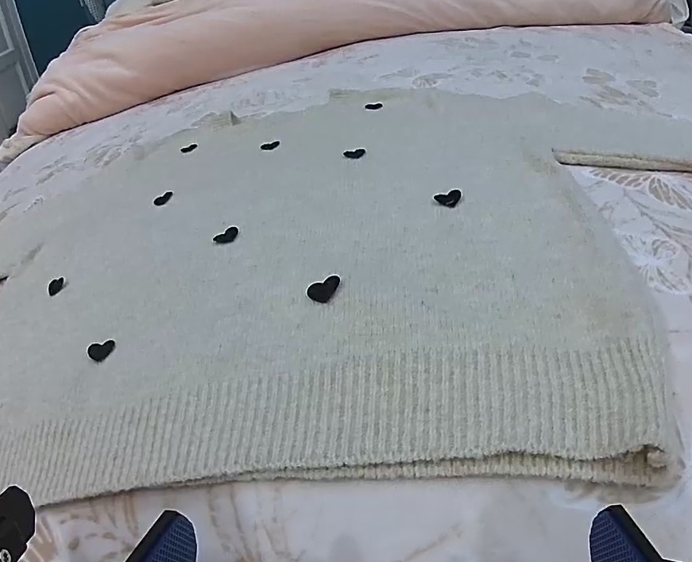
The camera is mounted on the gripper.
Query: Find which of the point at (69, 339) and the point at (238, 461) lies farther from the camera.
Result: the point at (69, 339)
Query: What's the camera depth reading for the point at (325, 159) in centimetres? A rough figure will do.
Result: 45 centimeters
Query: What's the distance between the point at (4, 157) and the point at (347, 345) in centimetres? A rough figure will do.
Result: 112 centimeters
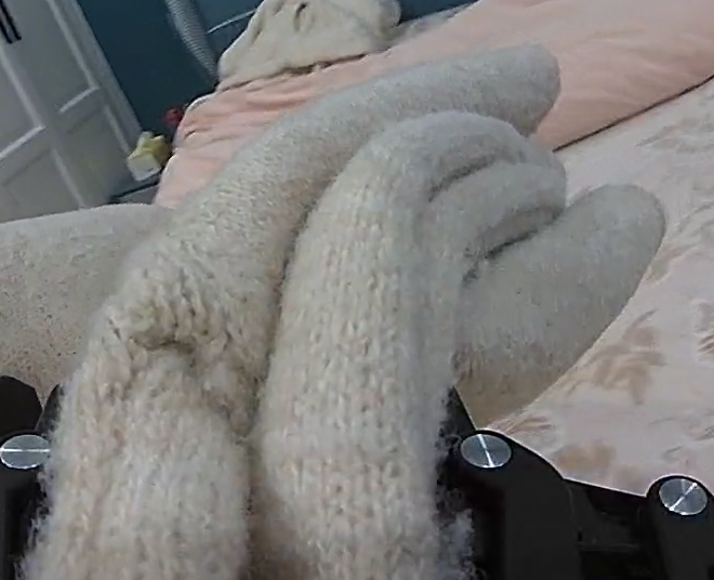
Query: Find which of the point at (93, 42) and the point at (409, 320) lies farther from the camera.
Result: the point at (93, 42)
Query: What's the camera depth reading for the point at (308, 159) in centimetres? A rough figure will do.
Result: 11 centimeters
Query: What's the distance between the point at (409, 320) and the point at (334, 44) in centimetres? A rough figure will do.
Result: 152 centimeters
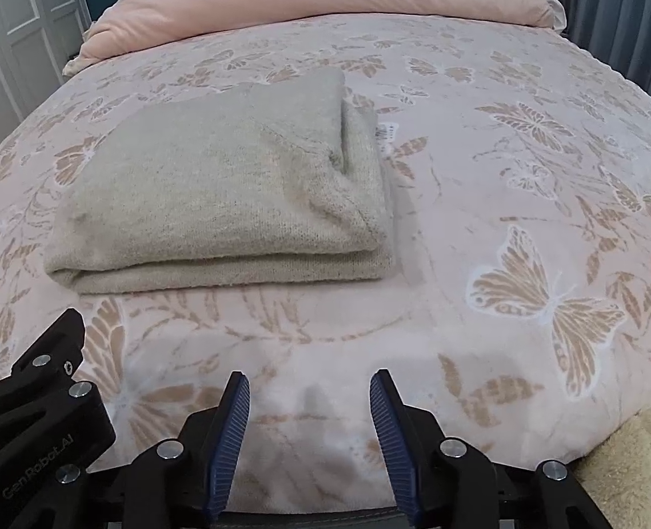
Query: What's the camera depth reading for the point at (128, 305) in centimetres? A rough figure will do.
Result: 22 centimeters
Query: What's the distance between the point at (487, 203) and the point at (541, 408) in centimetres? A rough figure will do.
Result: 18 centimeters
